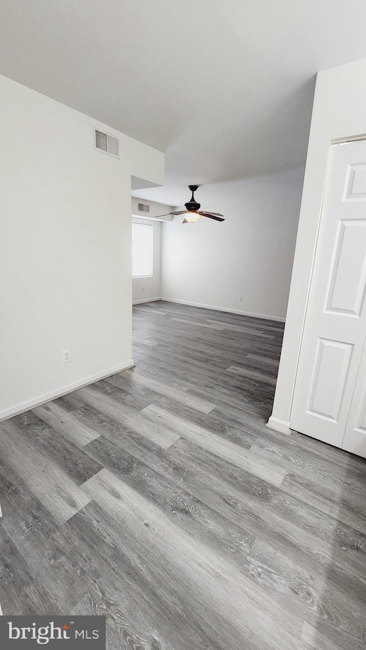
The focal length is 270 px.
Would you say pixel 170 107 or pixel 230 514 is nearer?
pixel 230 514

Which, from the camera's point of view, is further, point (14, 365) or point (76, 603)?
point (14, 365)

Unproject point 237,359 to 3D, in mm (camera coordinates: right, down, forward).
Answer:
(722, 462, 3668)

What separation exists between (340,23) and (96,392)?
2992mm

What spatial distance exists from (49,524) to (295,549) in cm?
123

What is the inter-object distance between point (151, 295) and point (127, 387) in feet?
16.1

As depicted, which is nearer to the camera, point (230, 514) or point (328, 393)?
point (230, 514)

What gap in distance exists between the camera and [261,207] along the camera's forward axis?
557cm

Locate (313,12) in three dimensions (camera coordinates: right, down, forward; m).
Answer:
(0.61, -1.47, 1.29)

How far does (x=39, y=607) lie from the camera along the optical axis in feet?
3.52

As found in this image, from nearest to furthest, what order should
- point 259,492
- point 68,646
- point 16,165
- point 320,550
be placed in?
1. point 68,646
2. point 320,550
3. point 259,492
4. point 16,165

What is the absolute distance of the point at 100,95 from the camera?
6.66 feet

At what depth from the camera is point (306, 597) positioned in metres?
1.14

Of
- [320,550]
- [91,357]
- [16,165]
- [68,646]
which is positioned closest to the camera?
[68,646]

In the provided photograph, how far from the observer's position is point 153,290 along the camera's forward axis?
7547 millimetres

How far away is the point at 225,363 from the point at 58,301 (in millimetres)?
2108

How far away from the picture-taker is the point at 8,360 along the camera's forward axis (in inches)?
85.5

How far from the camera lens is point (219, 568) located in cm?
124

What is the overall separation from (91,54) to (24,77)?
578 millimetres

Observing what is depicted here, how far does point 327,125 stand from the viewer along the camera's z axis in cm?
169

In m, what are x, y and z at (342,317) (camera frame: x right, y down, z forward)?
(1.09, -0.05, 1.87)

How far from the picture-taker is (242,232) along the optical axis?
5949 mm

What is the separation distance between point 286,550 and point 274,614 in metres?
0.28
